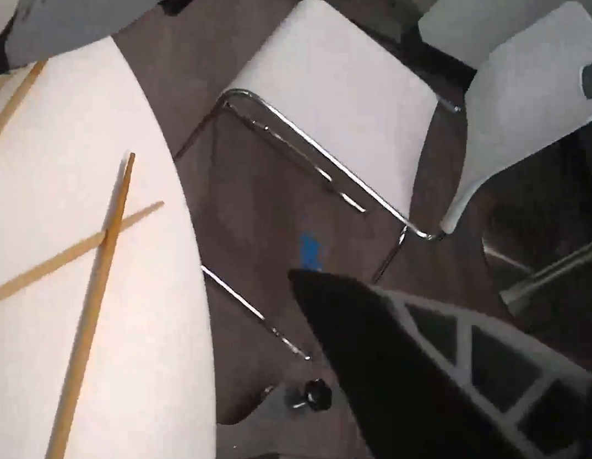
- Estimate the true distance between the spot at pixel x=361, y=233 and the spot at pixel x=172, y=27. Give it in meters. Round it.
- Close to 0.8 m.
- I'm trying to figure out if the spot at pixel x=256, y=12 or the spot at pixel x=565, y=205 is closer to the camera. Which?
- That would be the spot at pixel x=256, y=12.
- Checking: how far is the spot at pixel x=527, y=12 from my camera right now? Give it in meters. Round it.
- Roughly 2.1 m from the viewpoint.
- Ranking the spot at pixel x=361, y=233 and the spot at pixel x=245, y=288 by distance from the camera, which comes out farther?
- I think the spot at pixel x=361, y=233.
